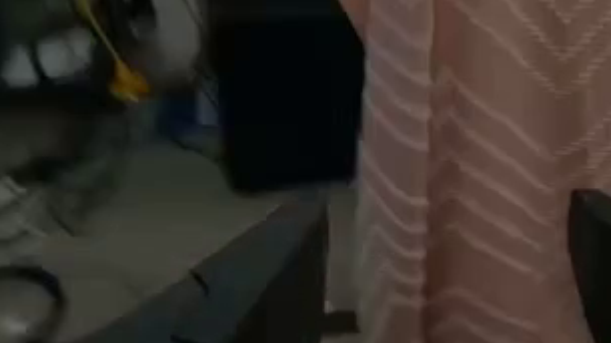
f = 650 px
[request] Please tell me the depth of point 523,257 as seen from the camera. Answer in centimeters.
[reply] 96 centimeters
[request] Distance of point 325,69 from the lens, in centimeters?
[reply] 178 centimeters
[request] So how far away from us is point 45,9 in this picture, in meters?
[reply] 2.35 meters
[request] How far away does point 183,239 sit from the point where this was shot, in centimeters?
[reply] 184 centimeters
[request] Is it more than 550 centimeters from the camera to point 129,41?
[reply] No
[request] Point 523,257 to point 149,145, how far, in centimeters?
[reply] 153 centimeters
